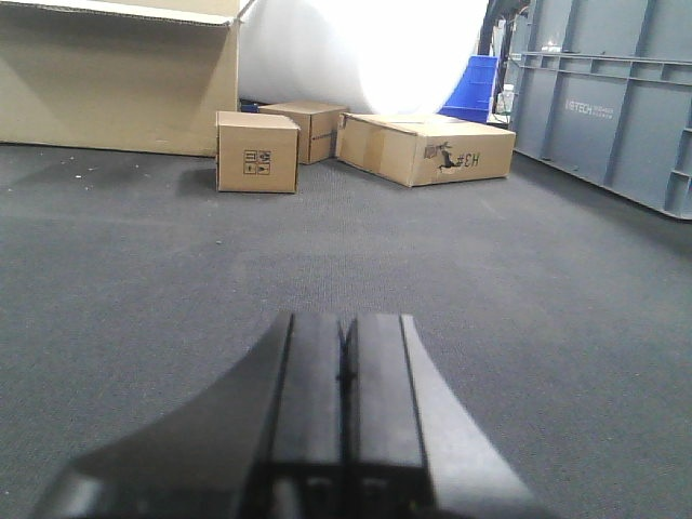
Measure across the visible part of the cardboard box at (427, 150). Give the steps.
Real size ≈ 31.9 cm
Edge pixels: (336, 149), (511, 151)
Size in pixels = √((511 − 336)² + (151 − 149)²) = 175 px
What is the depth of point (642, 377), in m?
0.39
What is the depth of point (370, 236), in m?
0.64
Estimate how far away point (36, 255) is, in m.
0.50
